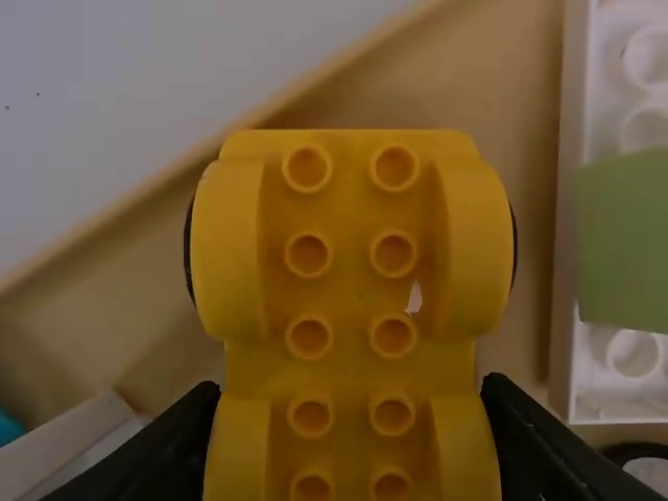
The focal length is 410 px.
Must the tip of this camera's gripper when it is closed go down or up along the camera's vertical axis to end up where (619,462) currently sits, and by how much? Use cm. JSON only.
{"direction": "down", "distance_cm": 2.1}

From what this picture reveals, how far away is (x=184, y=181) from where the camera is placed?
0.098 meters

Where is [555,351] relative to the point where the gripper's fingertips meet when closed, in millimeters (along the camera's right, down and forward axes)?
(55, -9, 11)

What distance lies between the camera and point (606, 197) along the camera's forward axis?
0.086 m

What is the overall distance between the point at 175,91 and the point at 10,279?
6.2 centimetres

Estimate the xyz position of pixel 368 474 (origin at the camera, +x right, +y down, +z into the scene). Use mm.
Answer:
(5, 42, 78)

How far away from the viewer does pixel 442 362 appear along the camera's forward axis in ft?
0.252

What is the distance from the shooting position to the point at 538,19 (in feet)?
0.326

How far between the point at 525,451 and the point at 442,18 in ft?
0.313

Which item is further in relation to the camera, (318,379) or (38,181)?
(38,181)

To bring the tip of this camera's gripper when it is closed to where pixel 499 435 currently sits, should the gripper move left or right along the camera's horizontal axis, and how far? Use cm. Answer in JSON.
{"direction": "right", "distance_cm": 2.8}

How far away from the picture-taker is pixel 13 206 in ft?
0.332

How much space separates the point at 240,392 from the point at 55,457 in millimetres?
39

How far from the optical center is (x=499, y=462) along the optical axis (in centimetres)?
7.3

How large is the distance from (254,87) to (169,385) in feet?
0.255

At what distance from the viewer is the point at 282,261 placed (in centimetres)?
7.4

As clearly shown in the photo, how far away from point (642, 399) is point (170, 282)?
120 millimetres

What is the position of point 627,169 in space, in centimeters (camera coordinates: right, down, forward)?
(5.7, -1.7, 8.1)

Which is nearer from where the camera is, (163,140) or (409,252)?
(409,252)

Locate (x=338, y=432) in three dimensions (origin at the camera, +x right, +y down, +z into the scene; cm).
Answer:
(-0.1, 3.4, 7.7)

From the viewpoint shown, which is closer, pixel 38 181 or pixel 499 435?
pixel 499 435

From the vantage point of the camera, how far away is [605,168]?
0.086 metres

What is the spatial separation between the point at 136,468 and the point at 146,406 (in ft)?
0.170

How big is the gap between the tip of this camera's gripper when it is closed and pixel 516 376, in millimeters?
48

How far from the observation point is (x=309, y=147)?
0.229ft
